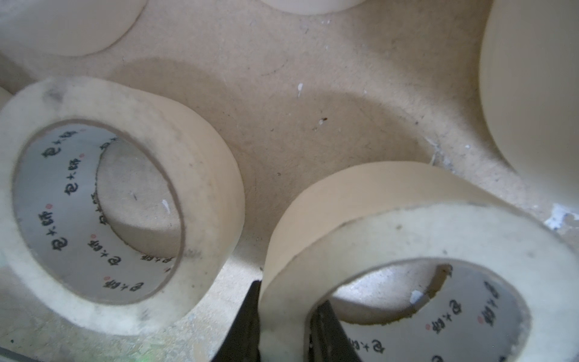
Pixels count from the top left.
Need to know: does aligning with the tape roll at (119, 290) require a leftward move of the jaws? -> Yes
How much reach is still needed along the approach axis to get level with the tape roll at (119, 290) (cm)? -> About 0.5 cm
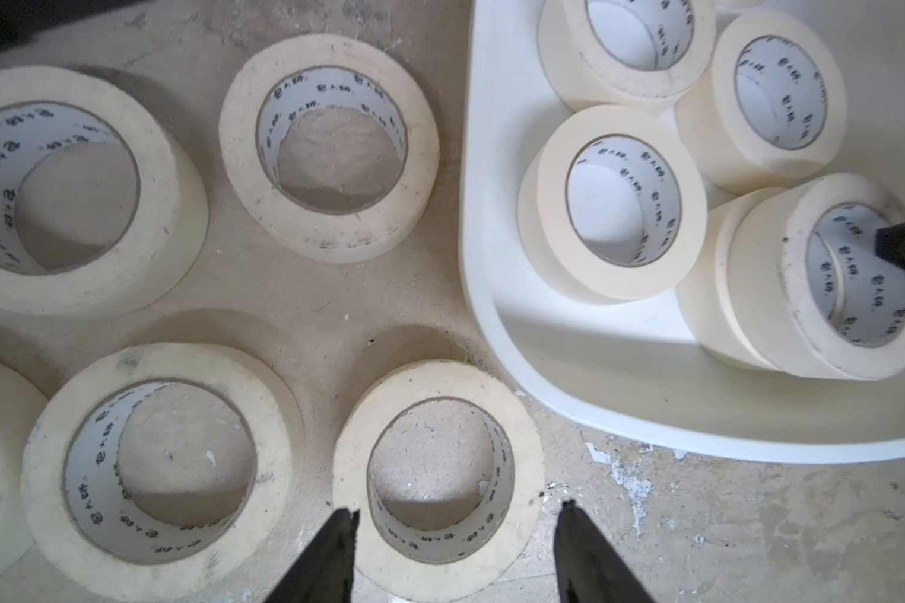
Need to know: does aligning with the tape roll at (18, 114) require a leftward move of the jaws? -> Yes
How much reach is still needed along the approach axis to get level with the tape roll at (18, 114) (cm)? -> About 15.1 cm
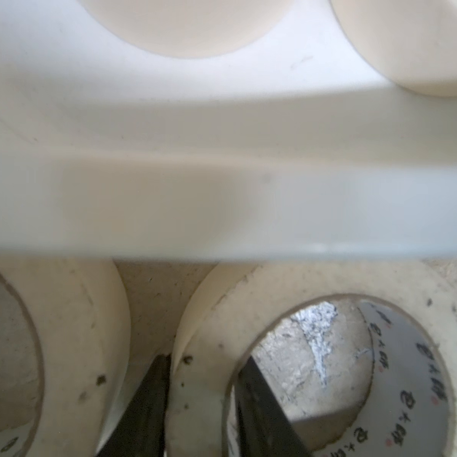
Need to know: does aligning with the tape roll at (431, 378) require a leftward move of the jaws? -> No
